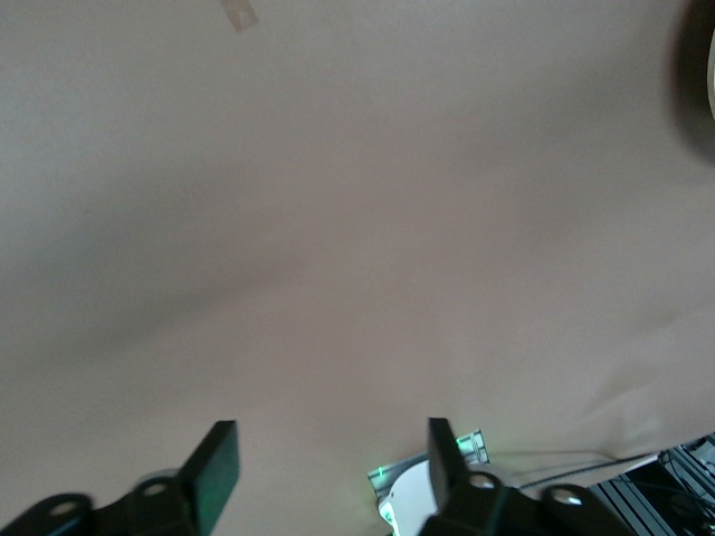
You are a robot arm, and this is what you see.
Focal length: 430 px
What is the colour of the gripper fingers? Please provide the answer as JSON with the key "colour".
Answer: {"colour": "black"}
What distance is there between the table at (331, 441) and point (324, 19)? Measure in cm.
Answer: 54.4
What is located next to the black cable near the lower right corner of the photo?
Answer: Grey ribbed metal bars are next to the black cable.
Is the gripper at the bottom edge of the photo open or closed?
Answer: The gripper is open.
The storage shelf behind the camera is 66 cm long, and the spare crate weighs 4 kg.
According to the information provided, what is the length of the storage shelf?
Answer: 66 cm
